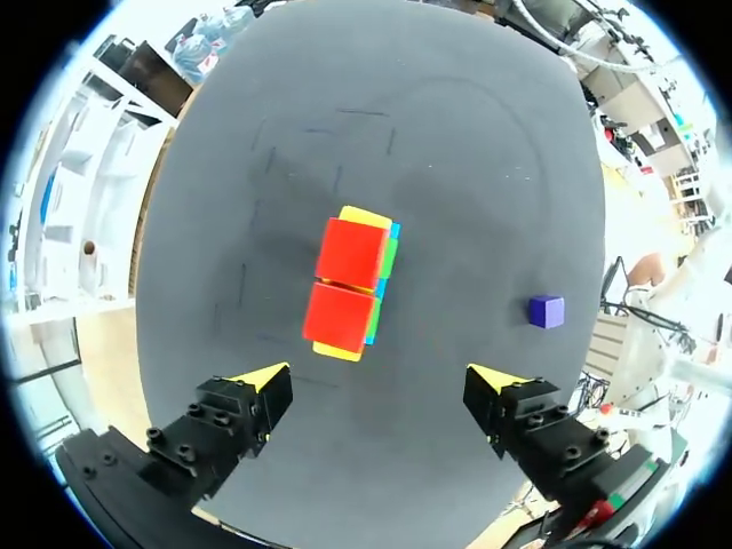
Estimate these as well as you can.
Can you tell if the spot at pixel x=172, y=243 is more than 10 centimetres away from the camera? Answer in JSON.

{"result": true}

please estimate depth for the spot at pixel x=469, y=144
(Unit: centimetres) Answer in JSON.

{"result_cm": 23.2}

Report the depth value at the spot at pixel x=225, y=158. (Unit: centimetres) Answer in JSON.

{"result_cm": 22.9}

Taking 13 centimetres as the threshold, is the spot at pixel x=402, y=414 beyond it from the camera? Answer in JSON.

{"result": true}

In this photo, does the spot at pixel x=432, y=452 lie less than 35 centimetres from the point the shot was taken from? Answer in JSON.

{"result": true}

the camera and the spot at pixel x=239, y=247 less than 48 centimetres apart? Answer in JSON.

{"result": true}

